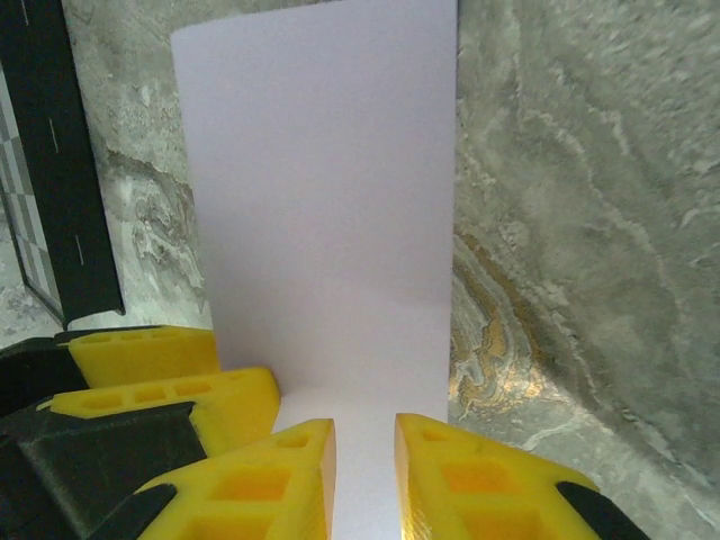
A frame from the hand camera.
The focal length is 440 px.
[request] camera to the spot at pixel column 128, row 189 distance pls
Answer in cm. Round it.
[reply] About 28 centimetres.
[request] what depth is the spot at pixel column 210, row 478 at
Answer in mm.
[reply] About 66 millimetres.
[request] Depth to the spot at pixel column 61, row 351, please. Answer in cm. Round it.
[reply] About 16 centimetres.
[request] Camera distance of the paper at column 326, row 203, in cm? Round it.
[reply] About 12 centimetres.
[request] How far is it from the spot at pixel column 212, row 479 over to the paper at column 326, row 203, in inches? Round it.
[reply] About 3 inches.
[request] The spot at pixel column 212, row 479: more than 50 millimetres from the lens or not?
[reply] Yes.
